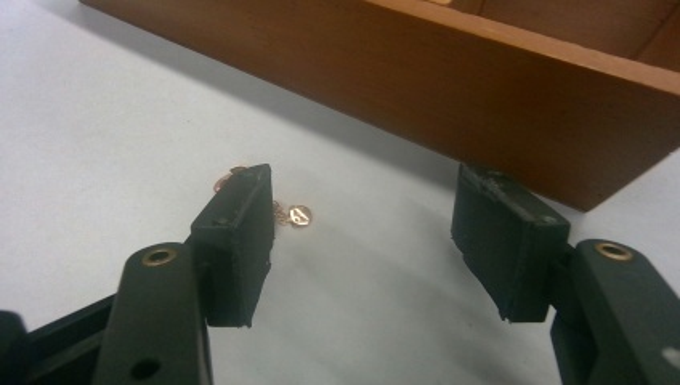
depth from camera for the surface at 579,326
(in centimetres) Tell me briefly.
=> The z-distance from the camera to the surface at 579,326 is 6.4 cm.
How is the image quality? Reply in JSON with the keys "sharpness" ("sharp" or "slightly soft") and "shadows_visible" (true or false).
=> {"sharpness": "slightly soft", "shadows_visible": true}
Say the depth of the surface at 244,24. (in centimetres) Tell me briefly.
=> The range from the camera to the surface at 244,24 is 12.6 cm.
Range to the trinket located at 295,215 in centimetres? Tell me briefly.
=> Looking through the camera, the trinket located at 295,215 is about 11.8 cm away.
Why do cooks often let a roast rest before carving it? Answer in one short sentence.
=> Resting helps the meat keep more of its juices when it is sliced.
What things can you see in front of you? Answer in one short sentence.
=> I can see a brown wooden box, a small shiny gold-coloured chain-like item, and my two dark gripper fingers over a white surface.
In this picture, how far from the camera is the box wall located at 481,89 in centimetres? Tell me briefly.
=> In this image, the depth of the box wall located at 481,89 is roughly 9.4 cm.
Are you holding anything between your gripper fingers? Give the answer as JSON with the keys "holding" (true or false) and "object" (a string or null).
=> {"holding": false, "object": null}
